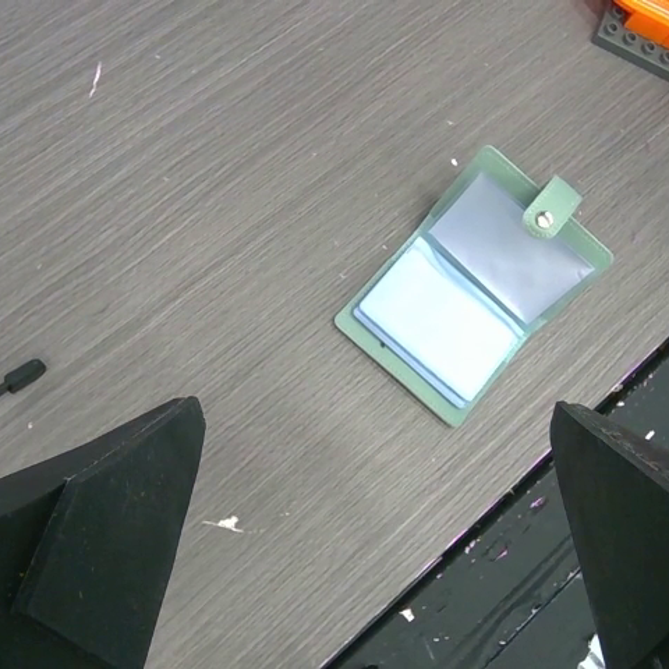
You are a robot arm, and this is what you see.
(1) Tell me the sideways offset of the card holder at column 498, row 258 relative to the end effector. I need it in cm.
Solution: right 7.5
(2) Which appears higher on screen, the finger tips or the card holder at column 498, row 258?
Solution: the card holder at column 498, row 258
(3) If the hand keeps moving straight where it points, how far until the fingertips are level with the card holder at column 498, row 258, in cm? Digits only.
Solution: 20.0
